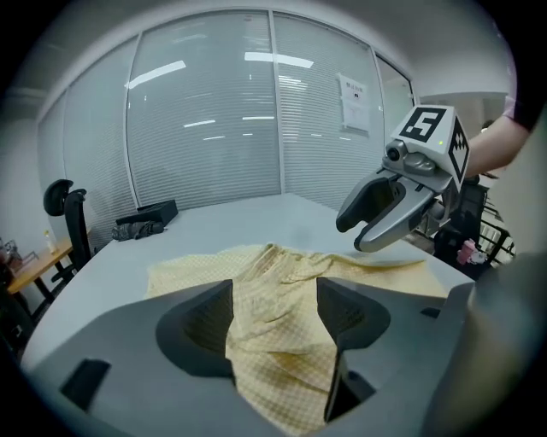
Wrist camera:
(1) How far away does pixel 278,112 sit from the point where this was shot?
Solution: Roughly 0.695 meters.
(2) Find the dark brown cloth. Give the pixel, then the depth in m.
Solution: No dark brown cloth visible.
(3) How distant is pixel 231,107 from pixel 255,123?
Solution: Roughly 0.185 meters.
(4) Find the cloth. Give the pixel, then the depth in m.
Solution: 274,281, 0.187 meters
